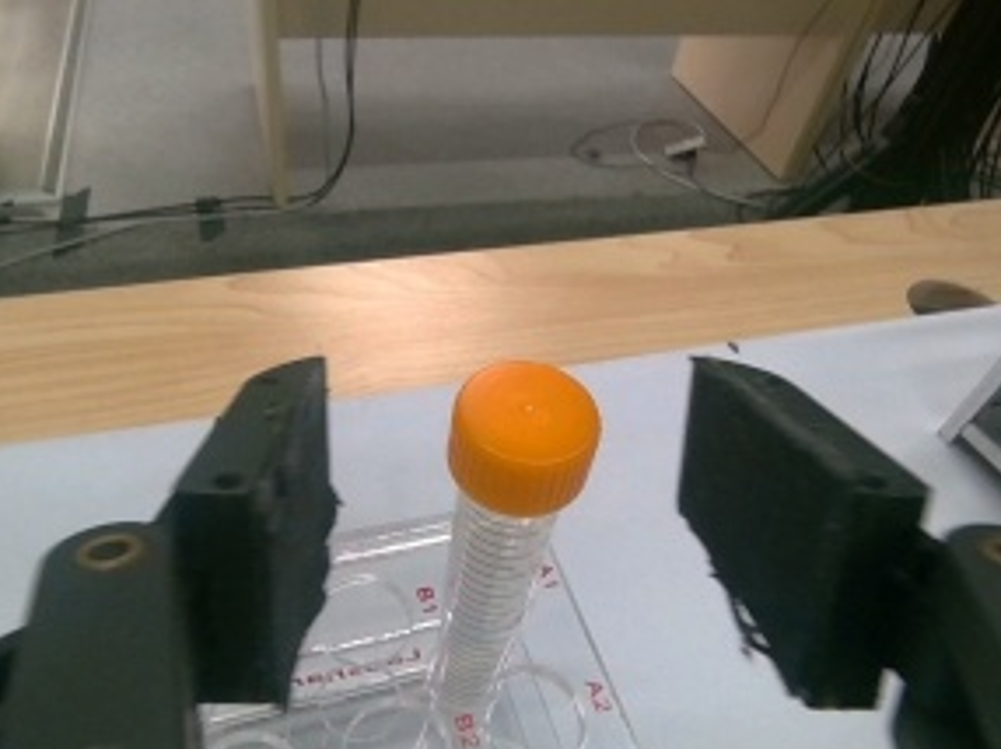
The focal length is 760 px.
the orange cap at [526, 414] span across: 20 millimetres
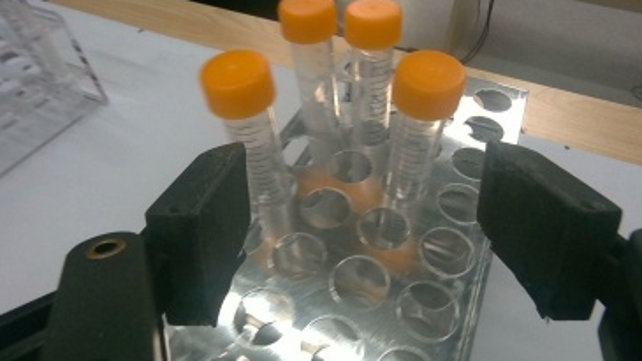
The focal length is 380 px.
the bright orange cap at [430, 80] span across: 20 millimetres
